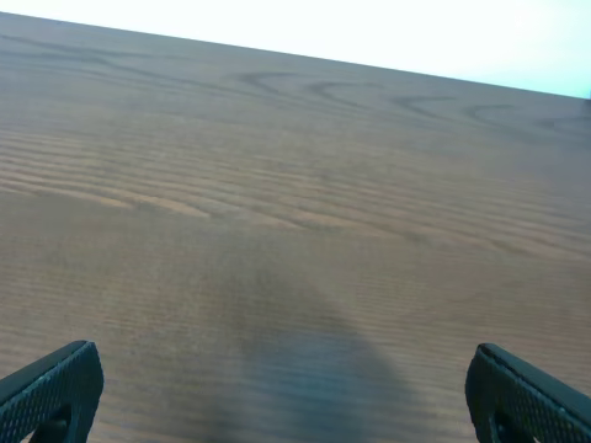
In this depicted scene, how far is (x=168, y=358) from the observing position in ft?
0.75

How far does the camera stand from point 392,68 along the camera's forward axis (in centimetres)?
60.7

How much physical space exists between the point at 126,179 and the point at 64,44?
287mm

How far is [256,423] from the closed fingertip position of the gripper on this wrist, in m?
0.14

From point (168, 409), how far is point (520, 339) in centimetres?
23.5

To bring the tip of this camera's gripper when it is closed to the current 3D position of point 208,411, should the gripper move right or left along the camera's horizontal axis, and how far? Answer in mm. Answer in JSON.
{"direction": "left", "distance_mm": 43}

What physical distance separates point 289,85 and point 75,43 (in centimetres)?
28.0

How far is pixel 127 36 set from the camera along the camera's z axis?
0.54 m

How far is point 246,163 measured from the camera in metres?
0.37

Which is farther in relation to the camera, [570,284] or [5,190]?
[570,284]

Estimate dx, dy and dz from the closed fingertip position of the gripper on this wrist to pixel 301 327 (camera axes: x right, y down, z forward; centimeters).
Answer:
(0.8, 3.5, 16.3)

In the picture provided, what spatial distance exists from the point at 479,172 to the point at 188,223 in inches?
11.90

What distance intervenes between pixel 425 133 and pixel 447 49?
0.21m

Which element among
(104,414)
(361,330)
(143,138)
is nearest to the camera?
(104,414)

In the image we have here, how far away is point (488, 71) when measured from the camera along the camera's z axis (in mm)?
613

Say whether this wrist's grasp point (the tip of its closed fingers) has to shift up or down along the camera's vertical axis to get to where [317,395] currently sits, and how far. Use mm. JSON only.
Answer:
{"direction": "down", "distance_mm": 66}

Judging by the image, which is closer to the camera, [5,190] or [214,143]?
[5,190]

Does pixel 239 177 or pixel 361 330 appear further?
pixel 239 177

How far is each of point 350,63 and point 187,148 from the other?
1.033 ft

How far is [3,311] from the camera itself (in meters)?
0.23

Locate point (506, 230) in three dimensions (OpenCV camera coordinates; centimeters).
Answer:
(18.8, 0.8, 36.2)

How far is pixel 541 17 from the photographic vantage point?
569 millimetres

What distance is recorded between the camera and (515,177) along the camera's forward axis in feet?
1.40

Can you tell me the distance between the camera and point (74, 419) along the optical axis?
0.272 ft

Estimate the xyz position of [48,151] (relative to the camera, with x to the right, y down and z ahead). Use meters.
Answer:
(-0.217, -0.061, 0.341)

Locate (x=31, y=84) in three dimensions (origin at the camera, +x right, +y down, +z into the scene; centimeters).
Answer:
(-28.3, -14.7, 41.4)

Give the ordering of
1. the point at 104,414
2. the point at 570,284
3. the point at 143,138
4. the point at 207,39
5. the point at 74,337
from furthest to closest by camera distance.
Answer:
the point at 207,39, the point at 143,138, the point at 570,284, the point at 74,337, the point at 104,414
